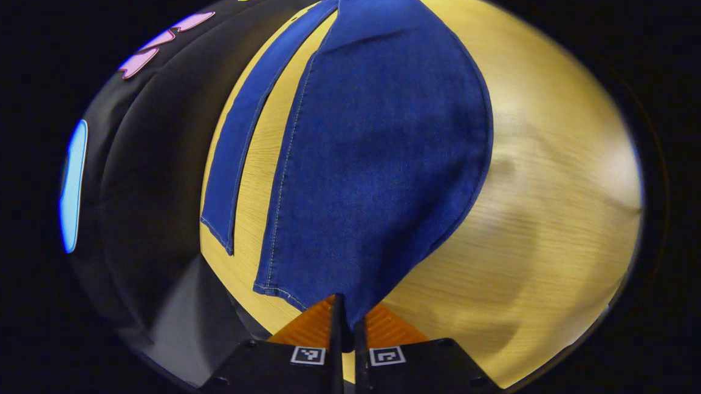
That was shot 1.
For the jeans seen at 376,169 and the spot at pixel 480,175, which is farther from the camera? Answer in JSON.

{"value": "jeans seen at 376,169"}

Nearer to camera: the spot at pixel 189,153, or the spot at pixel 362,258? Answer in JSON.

{"value": "spot at pixel 362,258"}

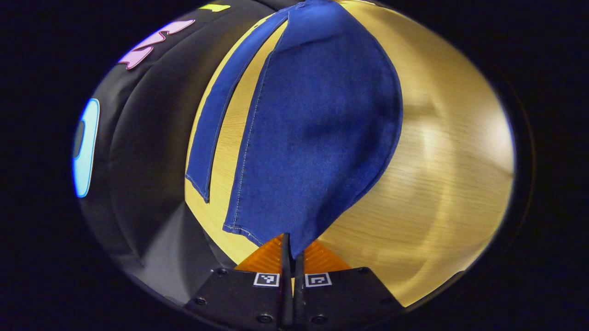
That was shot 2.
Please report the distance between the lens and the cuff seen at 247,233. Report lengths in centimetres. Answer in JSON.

{"value_cm": 18.4}

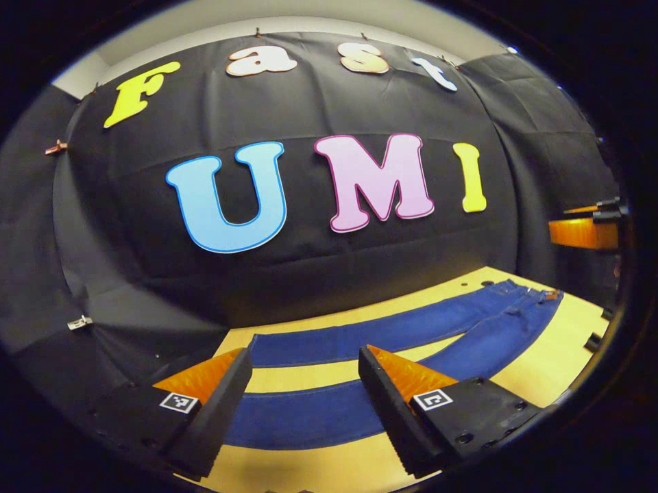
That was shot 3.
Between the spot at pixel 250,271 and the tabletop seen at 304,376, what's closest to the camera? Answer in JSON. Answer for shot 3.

{"value": "tabletop seen at 304,376"}

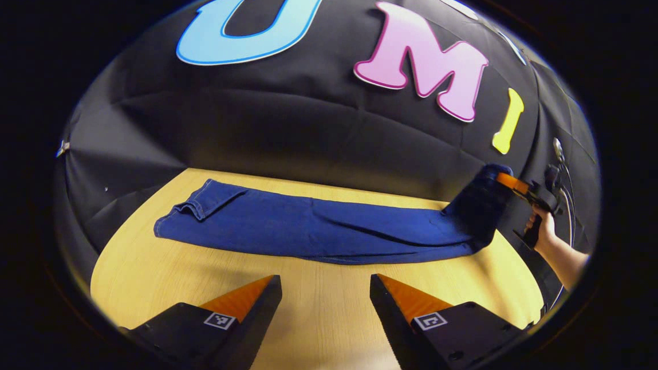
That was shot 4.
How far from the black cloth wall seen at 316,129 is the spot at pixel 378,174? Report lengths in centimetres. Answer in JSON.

{"value_cm": 21.4}

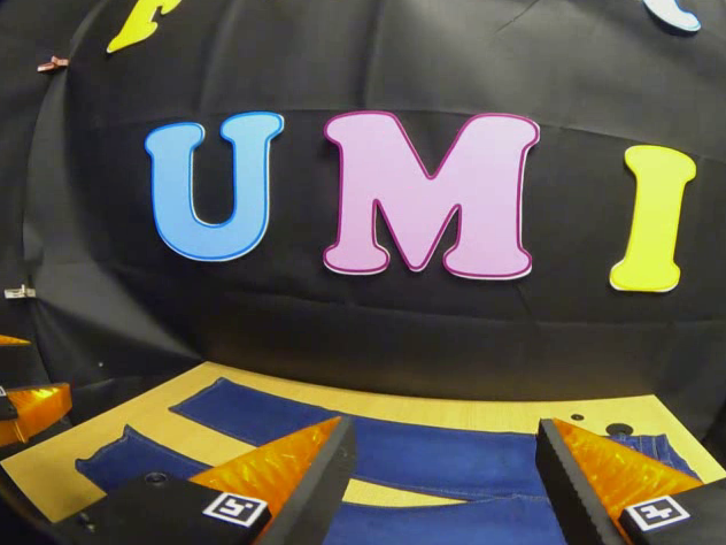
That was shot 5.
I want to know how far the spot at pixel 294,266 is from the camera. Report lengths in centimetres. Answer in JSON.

{"value_cm": 67.0}

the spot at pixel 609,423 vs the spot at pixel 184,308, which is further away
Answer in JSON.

{"value": "spot at pixel 184,308"}

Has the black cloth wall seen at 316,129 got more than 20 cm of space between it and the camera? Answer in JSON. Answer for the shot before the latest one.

{"value": true}

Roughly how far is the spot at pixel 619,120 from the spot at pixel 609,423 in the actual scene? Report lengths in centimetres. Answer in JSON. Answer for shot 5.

{"value_cm": 67.9}

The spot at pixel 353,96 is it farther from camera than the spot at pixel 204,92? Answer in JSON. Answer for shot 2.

{"value": false}

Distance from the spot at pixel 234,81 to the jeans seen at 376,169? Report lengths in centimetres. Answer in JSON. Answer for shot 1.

{"value_cm": 59.3}

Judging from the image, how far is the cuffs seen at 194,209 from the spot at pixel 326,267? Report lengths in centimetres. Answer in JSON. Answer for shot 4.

{"value_cm": 29.0}

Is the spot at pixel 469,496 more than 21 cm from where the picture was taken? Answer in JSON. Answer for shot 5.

{"value": true}

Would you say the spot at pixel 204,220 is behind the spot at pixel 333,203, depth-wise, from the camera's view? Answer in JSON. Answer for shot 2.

{"value": true}

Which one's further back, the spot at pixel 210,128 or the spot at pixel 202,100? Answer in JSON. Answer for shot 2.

{"value": "spot at pixel 202,100"}

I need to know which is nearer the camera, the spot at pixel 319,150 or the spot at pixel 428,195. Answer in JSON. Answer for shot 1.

{"value": "spot at pixel 428,195"}

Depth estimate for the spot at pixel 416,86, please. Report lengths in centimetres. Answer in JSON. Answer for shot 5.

{"value_cm": 54.3}

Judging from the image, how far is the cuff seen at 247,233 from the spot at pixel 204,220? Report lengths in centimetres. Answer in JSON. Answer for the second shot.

{"value_cm": 20.7}

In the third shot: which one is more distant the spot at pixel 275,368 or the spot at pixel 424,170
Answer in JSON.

{"value": "spot at pixel 424,170"}

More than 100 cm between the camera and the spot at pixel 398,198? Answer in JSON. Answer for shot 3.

{"value": false}

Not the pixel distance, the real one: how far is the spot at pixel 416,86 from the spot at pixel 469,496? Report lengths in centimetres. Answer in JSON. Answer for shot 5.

{"value_cm": 73.4}

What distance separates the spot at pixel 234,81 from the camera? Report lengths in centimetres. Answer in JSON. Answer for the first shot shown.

{"value_cm": 40.7}

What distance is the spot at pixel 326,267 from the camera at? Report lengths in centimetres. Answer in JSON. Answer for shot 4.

{"value_cm": 28.3}

